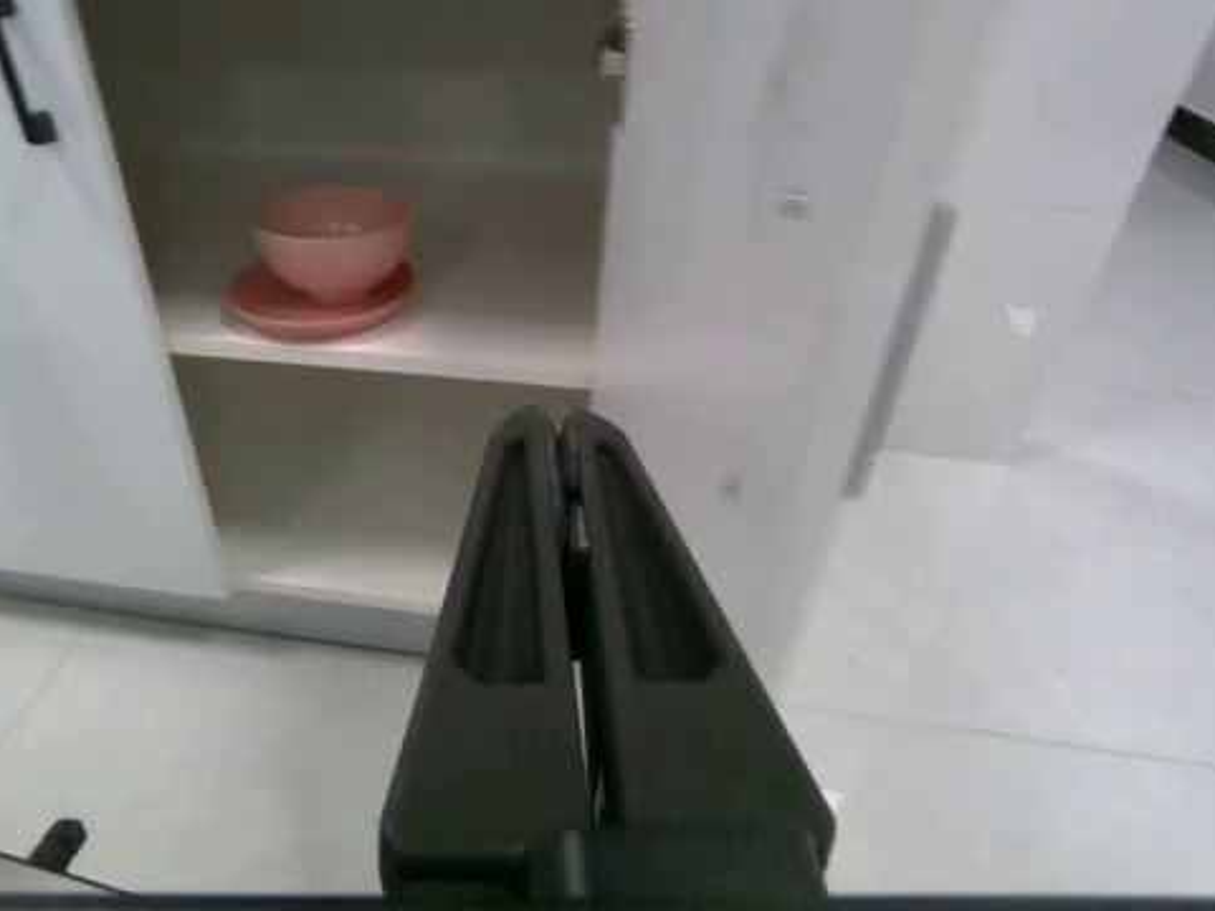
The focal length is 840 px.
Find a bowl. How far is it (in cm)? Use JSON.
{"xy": [305, 249], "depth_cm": 69.5}
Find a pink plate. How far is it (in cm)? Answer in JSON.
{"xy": [269, 304], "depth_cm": 72.9}
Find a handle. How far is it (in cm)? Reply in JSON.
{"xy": [39, 130], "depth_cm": 58.7}
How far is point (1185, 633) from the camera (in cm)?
95.1
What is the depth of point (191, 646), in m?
0.952
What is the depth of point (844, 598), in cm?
99.2
